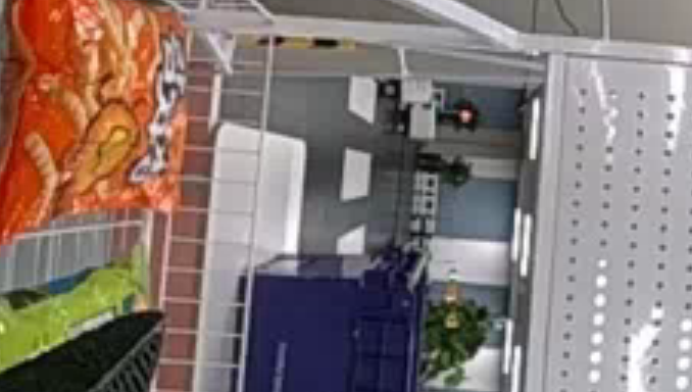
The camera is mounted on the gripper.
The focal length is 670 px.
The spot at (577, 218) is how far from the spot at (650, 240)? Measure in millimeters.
65 millimeters.
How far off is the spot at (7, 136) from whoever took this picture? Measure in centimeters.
36.2 centimeters.
